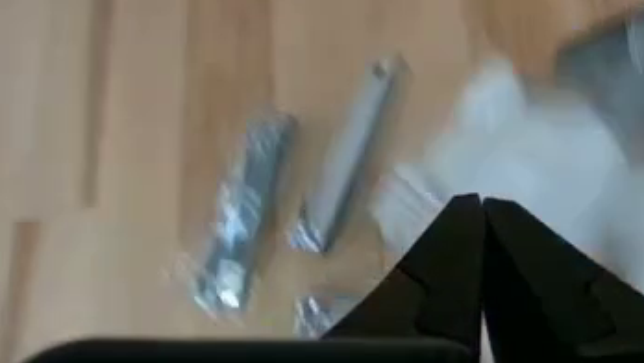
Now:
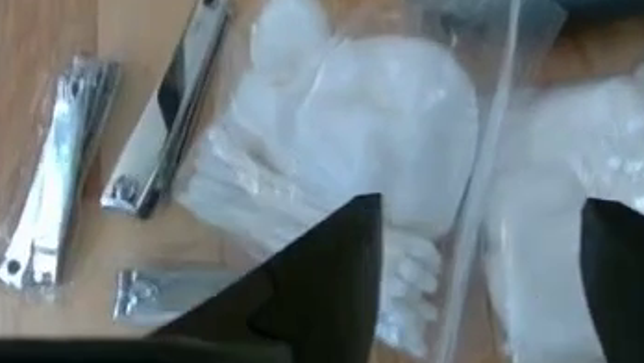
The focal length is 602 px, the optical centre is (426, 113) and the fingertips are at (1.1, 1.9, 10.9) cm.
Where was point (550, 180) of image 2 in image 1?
out of view
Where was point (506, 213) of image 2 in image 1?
out of view
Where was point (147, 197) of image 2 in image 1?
[326, 235]
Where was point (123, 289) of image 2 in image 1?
[306, 312]
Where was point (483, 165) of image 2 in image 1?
[633, 224]
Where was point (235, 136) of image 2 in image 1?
[426, 180]
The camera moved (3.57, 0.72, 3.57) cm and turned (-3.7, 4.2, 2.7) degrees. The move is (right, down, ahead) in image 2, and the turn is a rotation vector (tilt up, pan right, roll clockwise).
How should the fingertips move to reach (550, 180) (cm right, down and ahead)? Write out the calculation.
In image 1: out of view, so can't triangulate
Depth ≈ 14.6 cm
Right of the camera = (x - centre x) × depth / focal length = (550 - 426) × 14.6 / 602 = 3.0 cm
Down from the camera = (y - centre y) × depth / focal length = (180 - 113) × 14.6 / 602 = 1.6 cm
From the fingertips = (right, down, depth) - fingertips = (3.0, 1.6, 14.6) - (1.1, 1.9, 10.9) = (1.9, -0.3, 3.7) cm
Between the fingers? no
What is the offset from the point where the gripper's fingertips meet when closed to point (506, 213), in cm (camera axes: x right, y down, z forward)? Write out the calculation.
In image 1: out of view, so can't triangulate
Depth ≈ 14.9 cm
Right of the camera = (x - centre x) × depth / focal length = (506 - 426) × 14.9 / 602 = 2.0 cm
Down from the camera = (y - centre y) × depth / focal length = (213 - 113) × 14.9 / 602 = 2.5 cm
From the fingertips = (right, down, depth) - fingertips = (2.0, 2.5, 14.9) - (1.1, 1.9, 10.9) = (0.9, 0.6, 4.0) cm
Between the fingers? no
